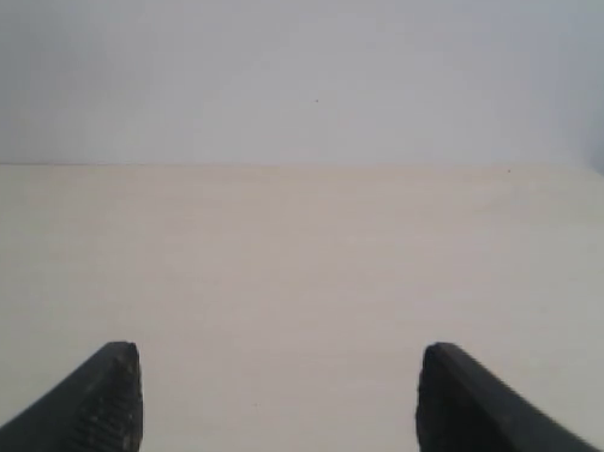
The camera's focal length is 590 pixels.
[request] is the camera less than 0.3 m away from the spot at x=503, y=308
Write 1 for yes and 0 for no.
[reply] 0
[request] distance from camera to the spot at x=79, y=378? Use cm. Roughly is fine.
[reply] Around 10 cm
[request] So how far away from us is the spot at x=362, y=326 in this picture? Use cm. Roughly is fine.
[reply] Around 43 cm
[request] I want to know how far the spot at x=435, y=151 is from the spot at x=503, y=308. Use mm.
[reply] Around 268 mm
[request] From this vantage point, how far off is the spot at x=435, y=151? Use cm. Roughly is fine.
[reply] Around 68 cm
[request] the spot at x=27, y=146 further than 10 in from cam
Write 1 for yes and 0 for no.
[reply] 1
